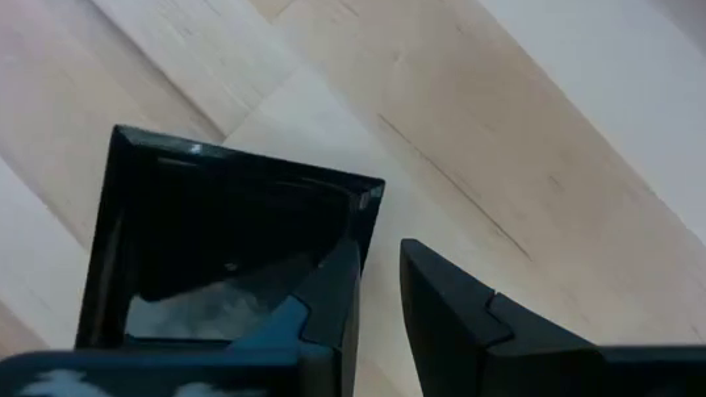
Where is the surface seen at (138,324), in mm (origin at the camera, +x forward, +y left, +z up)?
(117, 59, -35)

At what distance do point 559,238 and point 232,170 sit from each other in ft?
0.292

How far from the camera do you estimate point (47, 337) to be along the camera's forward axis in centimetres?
13.3

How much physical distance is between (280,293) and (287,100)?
2.11 inches

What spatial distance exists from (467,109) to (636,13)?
4.8 centimetres

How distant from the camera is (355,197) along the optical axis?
0.378ft

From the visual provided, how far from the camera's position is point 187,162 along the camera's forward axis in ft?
0.363

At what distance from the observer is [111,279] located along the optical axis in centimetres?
11.5

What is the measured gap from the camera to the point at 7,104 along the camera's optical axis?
0.126 meters

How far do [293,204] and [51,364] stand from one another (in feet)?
0.267

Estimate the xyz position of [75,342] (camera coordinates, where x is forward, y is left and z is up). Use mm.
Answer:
(121, 79, -41)

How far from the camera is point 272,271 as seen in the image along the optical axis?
0.385 feet

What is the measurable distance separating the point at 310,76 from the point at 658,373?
10.1cm

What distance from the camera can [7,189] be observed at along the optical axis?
0.129 metres

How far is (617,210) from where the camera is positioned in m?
0.113

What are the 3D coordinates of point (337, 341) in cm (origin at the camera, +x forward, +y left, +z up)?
(6.0, 0.2, -2.0)

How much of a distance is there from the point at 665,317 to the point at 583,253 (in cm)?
2.8

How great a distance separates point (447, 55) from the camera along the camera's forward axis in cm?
11.3
